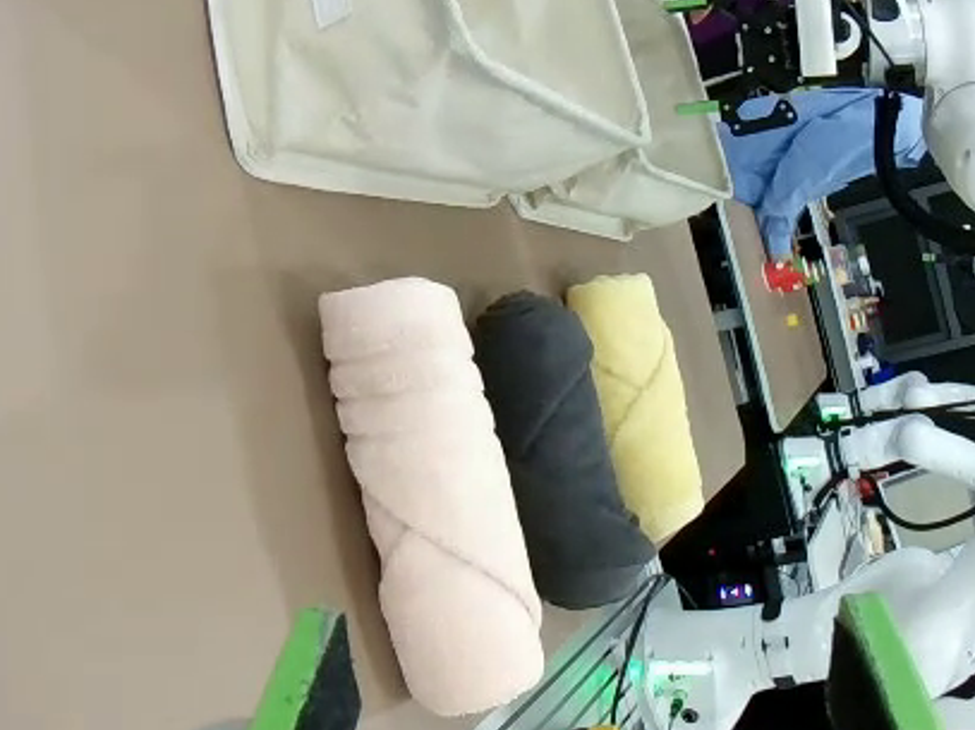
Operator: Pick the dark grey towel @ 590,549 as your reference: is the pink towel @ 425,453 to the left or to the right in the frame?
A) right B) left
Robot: B)
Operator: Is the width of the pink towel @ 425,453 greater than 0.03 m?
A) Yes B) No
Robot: A)
